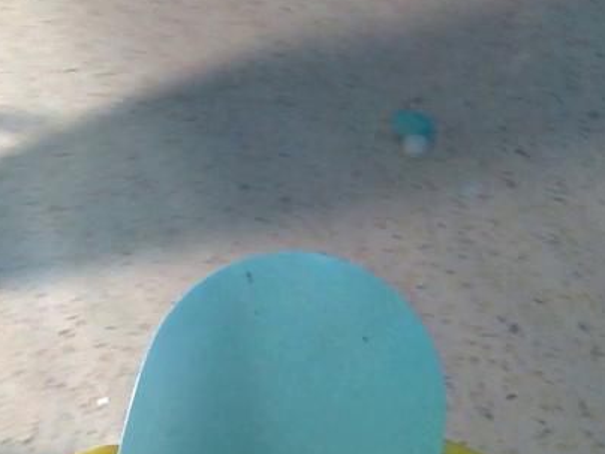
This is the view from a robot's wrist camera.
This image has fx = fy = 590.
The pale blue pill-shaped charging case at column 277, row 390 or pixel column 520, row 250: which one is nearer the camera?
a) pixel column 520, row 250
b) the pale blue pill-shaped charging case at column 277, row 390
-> b) the pale blue pill-shaped charging case at column 277, row 390
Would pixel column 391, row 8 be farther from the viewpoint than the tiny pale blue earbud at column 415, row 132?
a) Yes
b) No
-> a) Yes
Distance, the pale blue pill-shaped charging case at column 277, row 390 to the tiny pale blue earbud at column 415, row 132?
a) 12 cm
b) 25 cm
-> b) 25 cm
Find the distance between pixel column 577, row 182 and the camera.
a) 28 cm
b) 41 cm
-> a) 28 cm
